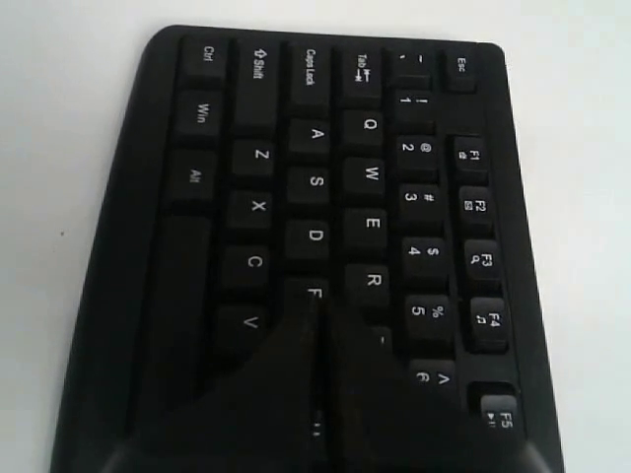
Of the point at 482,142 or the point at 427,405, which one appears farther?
the point at 482,142

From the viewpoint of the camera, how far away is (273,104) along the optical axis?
0.562ft

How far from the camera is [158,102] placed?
17.3cm

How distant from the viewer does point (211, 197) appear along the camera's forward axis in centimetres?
15.8

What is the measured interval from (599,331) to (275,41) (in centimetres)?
15.6

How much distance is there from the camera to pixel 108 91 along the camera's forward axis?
0.189 meters

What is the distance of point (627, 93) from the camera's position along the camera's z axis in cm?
21.1

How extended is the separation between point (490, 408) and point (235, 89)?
5.19 inches

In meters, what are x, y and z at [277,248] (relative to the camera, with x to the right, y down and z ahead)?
(-0.012, 0.010, 0.155)

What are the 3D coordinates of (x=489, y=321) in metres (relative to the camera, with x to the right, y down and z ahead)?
(0.054, 0.032, 0.150)

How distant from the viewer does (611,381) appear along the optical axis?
0.166 meters

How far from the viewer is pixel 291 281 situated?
5.88 inches

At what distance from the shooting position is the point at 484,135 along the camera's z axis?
17.7 cm

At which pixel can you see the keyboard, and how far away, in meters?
(256, 128), 0.168 meters

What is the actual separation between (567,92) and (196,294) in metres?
0.173

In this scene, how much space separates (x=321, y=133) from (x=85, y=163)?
87 mm

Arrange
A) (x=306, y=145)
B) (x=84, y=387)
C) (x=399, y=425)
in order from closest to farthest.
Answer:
1. (x=399, y=425)
2. (x=84, y=387)
3. (x=306, y=145)

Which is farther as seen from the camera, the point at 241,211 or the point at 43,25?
the point at 43,25
